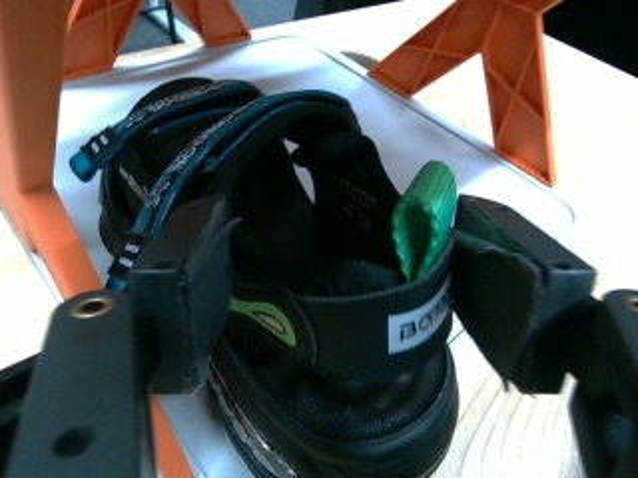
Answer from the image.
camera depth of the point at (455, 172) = 24.9 centimetres.
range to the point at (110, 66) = 26.5 centimetres.
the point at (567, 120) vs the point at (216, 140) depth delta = 22.6 centimetres.
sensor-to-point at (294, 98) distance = 13.1 centimetres.
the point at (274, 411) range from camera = 11.0 centimetres.
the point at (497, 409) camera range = 16.8 centimetres.
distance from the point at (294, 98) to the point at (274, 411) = 8.9 centimetres.
